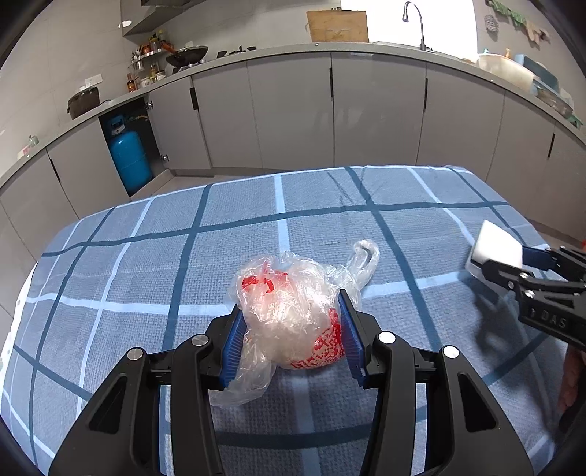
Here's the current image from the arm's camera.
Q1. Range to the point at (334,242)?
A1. About 21.0 cm

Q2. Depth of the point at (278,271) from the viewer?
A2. About 10.9 cm

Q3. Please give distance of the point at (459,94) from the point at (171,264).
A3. About 116.2 cm

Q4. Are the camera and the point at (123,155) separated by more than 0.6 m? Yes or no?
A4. Yes

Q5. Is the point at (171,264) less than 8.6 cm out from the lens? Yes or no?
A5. No

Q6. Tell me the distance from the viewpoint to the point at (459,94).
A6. About 62.1 cm

